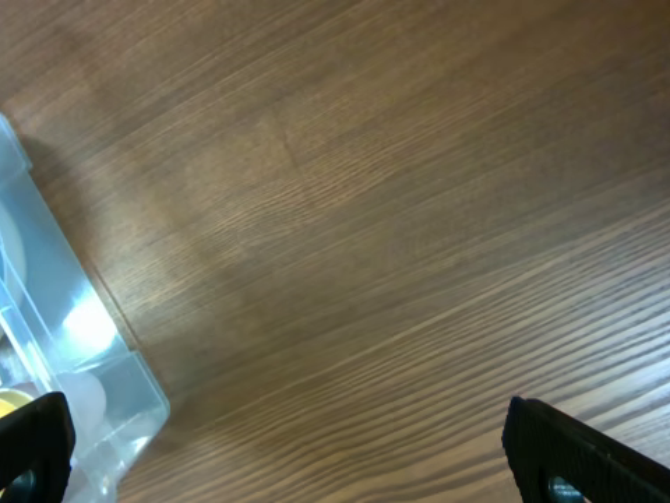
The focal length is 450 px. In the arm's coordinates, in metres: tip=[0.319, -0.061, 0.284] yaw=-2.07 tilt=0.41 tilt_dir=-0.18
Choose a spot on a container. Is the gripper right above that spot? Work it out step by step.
Container: pixel (63, 354)
Spot straight below the gripper: (349, 279)
Offset right in the image ≈ -0.209 m
Offset up in the image ≈ -0.053 m
Image right, in the arm's axes = (cos(yaw), sin(yaw)) = (cos(-2.07), sin(-2.07)) = (-0.479, -0.878)
Image up, in the arm's axes = (-sin(yaw), cos(yaw)) = (0.878, -0.479)
Move = offset right · image right + offset up · image up = -0.209 · (-0.479, -0.878) + (-0.053) · (0.878, -0.479) = (0.054, 0.209) m
Target = tip + move = (0.319, -0.061) + (0.054, 0.209) = (0.373, 0.148) m
Length of the move = √(0.054² + 0.209²) = 0.216 m
Lined up (within 0.02 m)? 0.216 ≥ 0.02, so no
